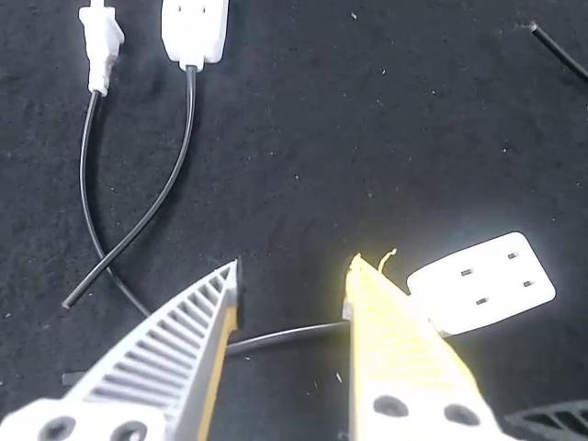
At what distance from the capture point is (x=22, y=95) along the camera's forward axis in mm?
222

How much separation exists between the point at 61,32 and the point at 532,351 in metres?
0.290

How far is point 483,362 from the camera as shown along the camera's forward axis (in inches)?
6.72

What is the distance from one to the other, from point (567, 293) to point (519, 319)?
0.026 meters

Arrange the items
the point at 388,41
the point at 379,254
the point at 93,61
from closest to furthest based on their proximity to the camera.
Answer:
the point at 379,254 < the point at 93,61 < the point at 388,41

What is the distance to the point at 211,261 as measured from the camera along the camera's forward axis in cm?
18.7

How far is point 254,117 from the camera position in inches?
8.68

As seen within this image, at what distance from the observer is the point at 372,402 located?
0.074 m

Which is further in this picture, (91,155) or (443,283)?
(91,155)

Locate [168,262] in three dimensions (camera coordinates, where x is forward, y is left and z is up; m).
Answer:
(0.186, 0.051, -0.021)

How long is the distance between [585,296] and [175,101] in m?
0.217

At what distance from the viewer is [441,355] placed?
8.8 cm

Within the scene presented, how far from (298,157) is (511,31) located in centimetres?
15.7

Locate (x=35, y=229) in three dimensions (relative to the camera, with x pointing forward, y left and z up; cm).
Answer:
(19.1, 11.3, -0.7)

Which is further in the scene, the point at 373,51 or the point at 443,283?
the point at 373,51

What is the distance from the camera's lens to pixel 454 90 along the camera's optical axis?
0.230m

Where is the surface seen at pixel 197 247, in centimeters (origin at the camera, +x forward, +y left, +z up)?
(18.9, 3.8, -1.5)

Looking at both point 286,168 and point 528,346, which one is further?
point 286,168

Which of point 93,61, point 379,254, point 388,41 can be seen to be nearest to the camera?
point 379,254

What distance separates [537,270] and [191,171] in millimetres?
159

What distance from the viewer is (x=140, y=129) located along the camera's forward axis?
21.6 centimetres

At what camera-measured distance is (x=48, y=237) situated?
0.622 feet

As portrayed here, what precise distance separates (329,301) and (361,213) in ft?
0.149
